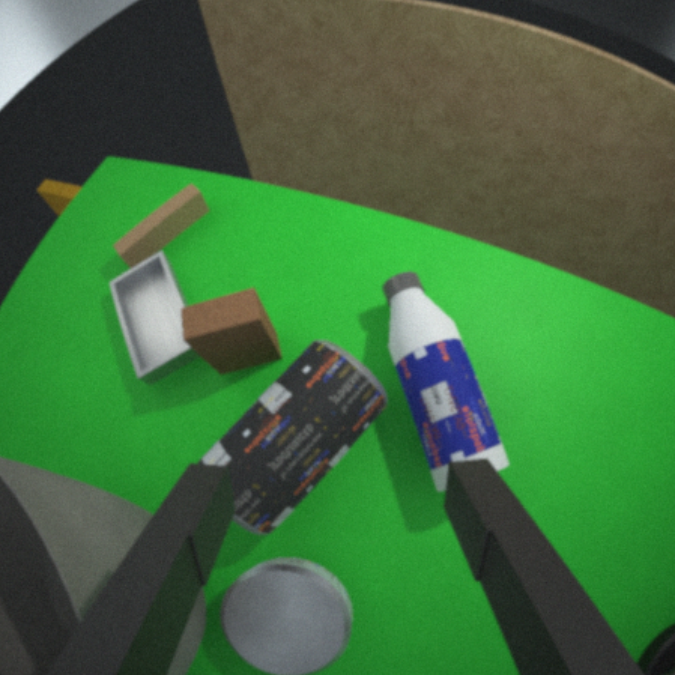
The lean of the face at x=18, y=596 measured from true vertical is 10 deg.
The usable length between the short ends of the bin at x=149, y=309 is 9.8 cm.
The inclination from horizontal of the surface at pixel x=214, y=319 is 0 deg.
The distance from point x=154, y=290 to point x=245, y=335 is 14.2 cm.
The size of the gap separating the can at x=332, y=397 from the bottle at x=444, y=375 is 1.4 cm.
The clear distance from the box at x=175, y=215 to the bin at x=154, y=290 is 1.4 cm.
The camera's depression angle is 67 deg.
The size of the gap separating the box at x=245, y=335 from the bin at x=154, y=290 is 0.7 cm.
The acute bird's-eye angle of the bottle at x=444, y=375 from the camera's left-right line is 74 deg.
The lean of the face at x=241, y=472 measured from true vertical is 90 deg.
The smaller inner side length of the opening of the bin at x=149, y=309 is 5.1 cm.
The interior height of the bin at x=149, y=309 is 1.6 cm.
